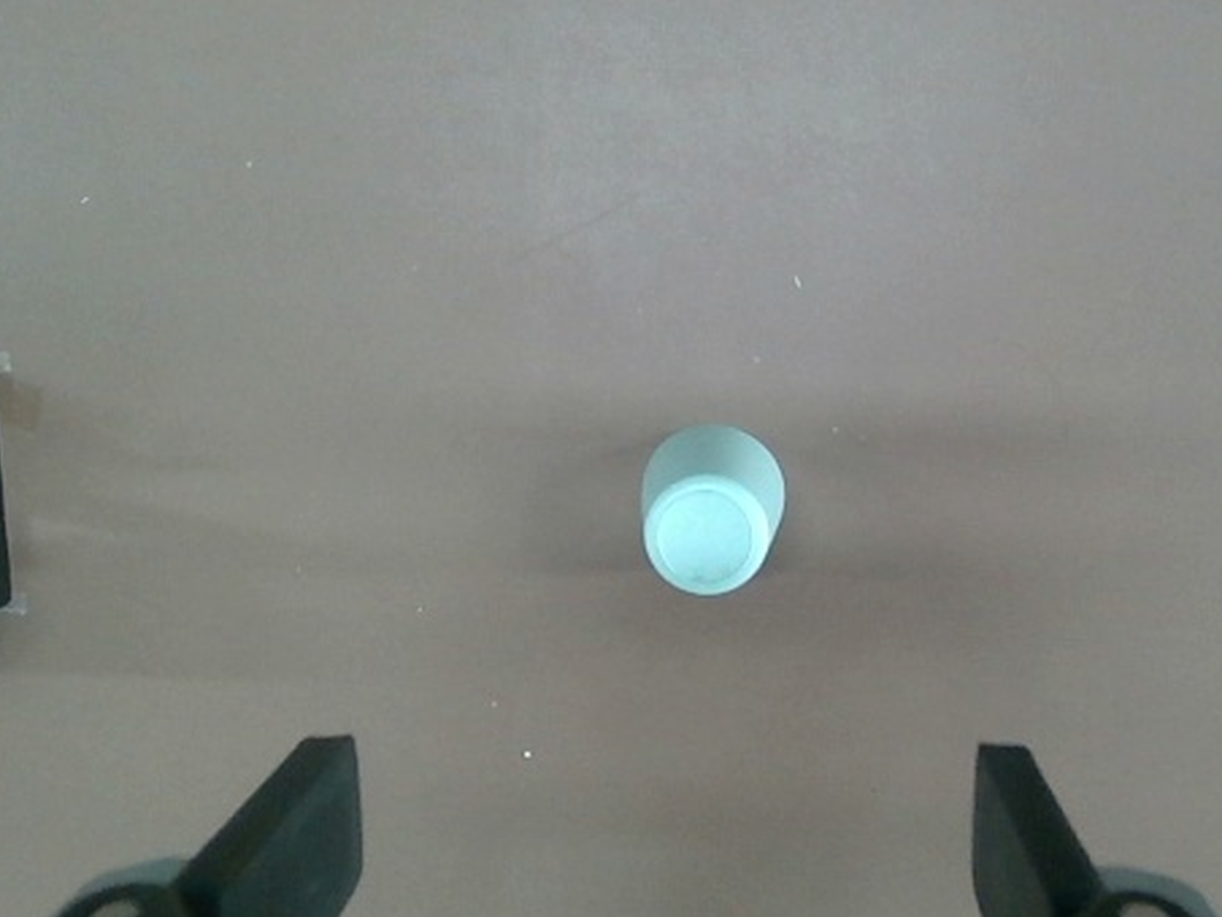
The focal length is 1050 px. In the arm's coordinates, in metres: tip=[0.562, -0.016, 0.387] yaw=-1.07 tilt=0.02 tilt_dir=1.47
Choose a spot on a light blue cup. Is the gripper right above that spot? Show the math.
Light blue cup: pixel (715, 480)
Where the gripper would land: (730, 423)
Error right in the picture ~ -0.005 m
Error up in the picture ~ -0.013 m
Picture right, in the arm's axes = (cos(yaw), sin(yaw)) = (cos(-1.07), sin(-1.07)) = (0.480, -0.877)
Picture up, in the arm's axes = (-sin(yaw), cos(yaw)) = (0.877, 0.480)
Move = error right * picture right + error up * picture up = -0.005 * (0.480, -0.877) + (-0.013) * (0.877, 0.480) = (-0.014, -0.002) m
Target = tip + move = (0.562, -0.016) + (-0.014, -0.002) = (0.548, -0.018) m
Length of the move = sqrt((-0.014)**2 + (-0.002)**2) = 0.014 m
Lined up (within 0.02 m)? 0.014 < 0.02, so yes
